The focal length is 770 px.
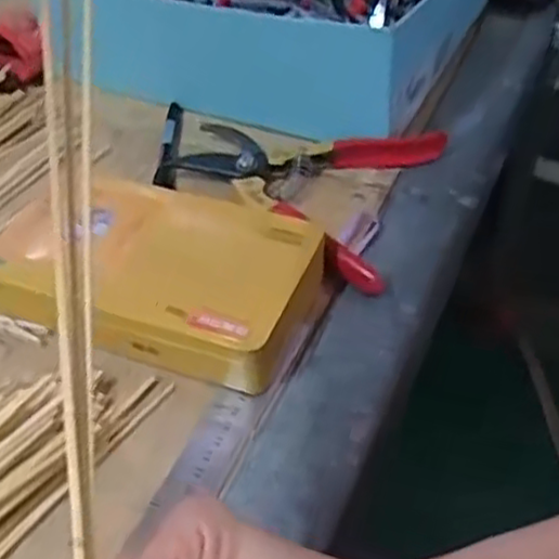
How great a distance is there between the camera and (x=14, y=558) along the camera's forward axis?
0.352m

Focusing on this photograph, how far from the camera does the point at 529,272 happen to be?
1272mm

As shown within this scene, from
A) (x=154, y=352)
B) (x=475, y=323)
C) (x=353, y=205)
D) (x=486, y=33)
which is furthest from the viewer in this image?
(x=475, y=323)

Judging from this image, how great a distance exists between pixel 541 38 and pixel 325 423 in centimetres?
48.8

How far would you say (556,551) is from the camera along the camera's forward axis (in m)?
0.313

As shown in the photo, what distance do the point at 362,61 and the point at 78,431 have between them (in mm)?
360

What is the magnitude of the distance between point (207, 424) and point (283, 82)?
0.271 m

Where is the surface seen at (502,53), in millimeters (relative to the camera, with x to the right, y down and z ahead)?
(201, -204, 694)

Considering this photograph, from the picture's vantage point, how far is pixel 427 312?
0.457 meters

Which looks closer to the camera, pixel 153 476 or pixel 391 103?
pixel 153 476

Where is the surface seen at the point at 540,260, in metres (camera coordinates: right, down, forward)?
(0.426, -0.031, 1.255)

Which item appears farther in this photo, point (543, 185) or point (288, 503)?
point (543, 185)

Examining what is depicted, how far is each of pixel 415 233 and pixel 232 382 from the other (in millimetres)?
167

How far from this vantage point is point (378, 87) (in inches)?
21.41

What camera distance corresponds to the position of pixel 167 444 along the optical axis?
15.52 inches

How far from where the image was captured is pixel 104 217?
0.474 metres

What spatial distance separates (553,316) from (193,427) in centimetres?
107.7

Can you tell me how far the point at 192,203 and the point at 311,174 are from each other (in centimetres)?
11.0

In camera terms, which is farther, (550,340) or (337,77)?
(550,340)

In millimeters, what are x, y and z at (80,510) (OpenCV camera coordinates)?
(-60, 70, 231)

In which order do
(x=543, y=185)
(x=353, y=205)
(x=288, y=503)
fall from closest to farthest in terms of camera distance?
(x=288, y=503) < (x=353, y=205) < (x=543, y=185)

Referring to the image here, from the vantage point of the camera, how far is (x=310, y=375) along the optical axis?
421 millimetres

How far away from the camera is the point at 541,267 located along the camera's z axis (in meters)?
1.265
